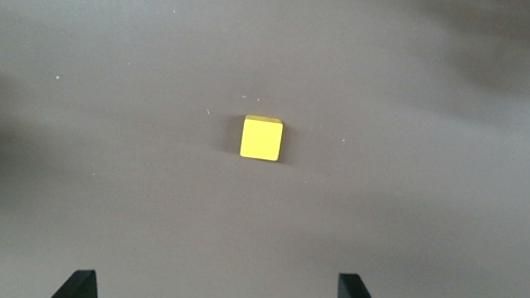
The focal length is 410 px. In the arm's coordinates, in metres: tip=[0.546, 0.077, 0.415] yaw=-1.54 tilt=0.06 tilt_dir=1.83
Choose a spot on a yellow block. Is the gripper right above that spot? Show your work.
Yellow block: at (261, 138)
Spot straight below the gripper: (254, 143)
Offset right in the image ~ 0.009 m
Offset up in the image ~ 0.007 m
Image right, in the arm's axes = (cos(yaw), sin(yaw)) = (cos(-1.54), sin(-1.54)) = (0.031, -1.000)
Image up, in the arm's axes = (-sin(yaw), cos(yaw)) = (1.000, 0.031)
Move = offset right * image right + offset up * image up = 0.009 * (0.031, -1.000) + 0.007 * (1.000, 0.031) = (0.007, -0.009) m
Target = tip + move = (0.546, 0.077) + (0.007, -0.009) = (0.553, 0.068) m
Distance to move = sqrt(0.007**2 + (-0.009)**2) = 0.011 m
Lined up (within 0.02 m)? 0.011 < 0.02, so yes
